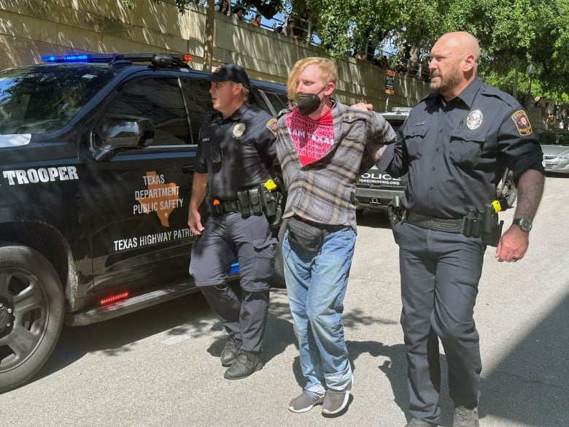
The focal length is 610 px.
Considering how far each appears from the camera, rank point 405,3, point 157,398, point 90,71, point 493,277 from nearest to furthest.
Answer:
point 157,398
point 90,71
point 493,277
point 405,3

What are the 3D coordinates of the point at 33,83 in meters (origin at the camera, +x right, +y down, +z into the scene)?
(-1.82, -0.94, 4.39)

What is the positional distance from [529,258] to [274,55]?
13314mm

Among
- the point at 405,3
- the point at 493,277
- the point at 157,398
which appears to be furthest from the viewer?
the point at 405,3

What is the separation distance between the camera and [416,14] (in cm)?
1716

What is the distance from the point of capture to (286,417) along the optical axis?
11.0 feet

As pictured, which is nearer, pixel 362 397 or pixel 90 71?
pixel 362 397

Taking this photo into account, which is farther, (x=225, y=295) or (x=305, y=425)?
(x=225, y=295)

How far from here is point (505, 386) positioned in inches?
152

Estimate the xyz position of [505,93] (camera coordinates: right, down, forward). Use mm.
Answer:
(1084, -586, 2973)

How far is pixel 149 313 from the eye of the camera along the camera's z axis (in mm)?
5121

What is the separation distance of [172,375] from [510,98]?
2.60 meters

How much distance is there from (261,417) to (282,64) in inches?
686

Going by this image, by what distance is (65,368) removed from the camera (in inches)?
156

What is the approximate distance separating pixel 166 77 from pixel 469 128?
2.59m

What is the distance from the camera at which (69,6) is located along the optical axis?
1229 centimetres

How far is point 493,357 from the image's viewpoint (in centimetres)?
432

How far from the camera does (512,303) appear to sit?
5.62 meters

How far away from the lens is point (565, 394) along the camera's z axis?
12.4ft

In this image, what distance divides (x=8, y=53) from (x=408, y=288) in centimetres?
1040

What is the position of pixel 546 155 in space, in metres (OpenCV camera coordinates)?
(8.34, -1.84, 19.36)

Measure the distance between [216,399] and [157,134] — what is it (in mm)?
2004

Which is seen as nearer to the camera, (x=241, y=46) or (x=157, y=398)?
(x=157, y=398)
